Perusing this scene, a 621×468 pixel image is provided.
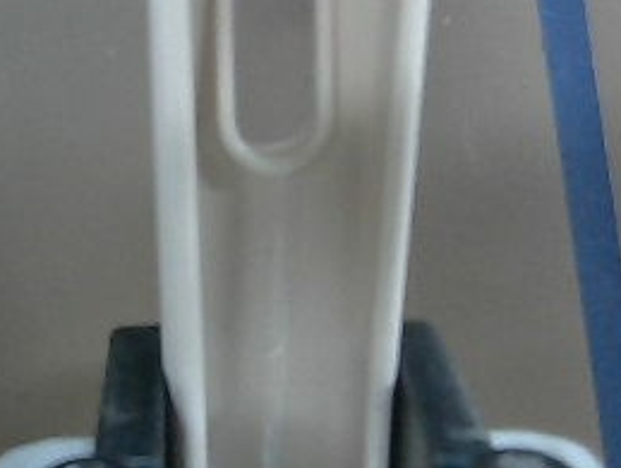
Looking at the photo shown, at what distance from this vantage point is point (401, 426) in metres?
0.145

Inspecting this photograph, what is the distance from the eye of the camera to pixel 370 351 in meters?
0.153

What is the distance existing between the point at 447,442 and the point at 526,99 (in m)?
0.115

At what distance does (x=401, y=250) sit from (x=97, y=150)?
83mm

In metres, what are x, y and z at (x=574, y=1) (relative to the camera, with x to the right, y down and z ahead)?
(0.052, -0.046, 0.225)

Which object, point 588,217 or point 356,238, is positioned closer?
point 356,238

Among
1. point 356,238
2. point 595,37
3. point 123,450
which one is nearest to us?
point 123,450

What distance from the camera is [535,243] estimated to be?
0.757ft

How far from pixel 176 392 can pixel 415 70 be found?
50 millimetres

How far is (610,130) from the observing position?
0.756 feet

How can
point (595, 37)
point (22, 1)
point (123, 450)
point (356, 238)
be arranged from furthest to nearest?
point (595, 37) → point (22, 1) → point (356, 238) → point (123, 450)

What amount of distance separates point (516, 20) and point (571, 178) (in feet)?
0.110

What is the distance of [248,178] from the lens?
151 mm

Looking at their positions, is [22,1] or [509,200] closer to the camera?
[22,1]

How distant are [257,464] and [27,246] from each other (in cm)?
7.0

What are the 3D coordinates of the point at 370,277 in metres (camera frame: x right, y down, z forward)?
(0.008, 0.006, 0.151)

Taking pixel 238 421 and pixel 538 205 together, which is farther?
pixel 538 205

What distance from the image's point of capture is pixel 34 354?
212 mm

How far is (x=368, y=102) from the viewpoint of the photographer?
14.3 centimetres

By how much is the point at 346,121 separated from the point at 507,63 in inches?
3.42

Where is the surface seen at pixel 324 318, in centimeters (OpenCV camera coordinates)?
(0.2, 1.1, 15.7)

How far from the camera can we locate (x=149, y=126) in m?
0.210

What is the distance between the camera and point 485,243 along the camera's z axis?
0.749 ft
